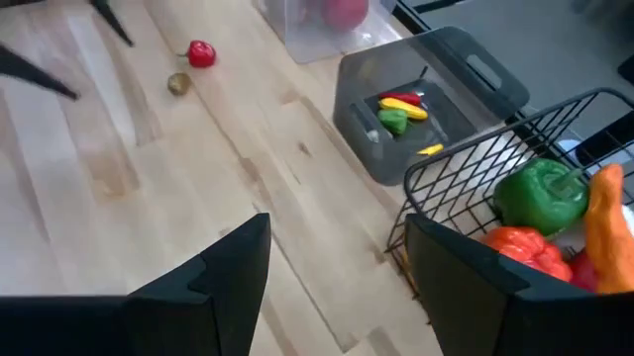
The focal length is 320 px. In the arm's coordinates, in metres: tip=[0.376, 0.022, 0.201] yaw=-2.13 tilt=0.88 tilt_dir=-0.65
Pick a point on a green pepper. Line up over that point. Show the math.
Green pepper: at (540, 194)
Where the gripper would land: (302, 311)
Offset right in the picture ≈ 0.224 m
Offset up in the picture ≈ 0.099 m
Picture right, in the arm's axes = (cos(yaw), sin(yaw)) = (cos(-2.13), sin(-2.13)) = (-0.531, -0.848)
Picture up, in the arm's axes = (-sin(yaw), cos(yaw)) = (0.848, -0.531)
Move = offset right * picture right + offset up * picture up = 0.224 * (-0.531, -0.848) + 0.099 * (0.848, -0.531) = (-0.035, -0.243) m
Target = tip + move = (0.376, 0.022) + (-0.035, -0.243) = (0.341, -0.221) m
Distance to move = sqrt((-0.035)^2 + (-0.243)^2) = 0.246 m
Lined up before the move (within 0.02 m)? 0.246 >= 0.02, so no
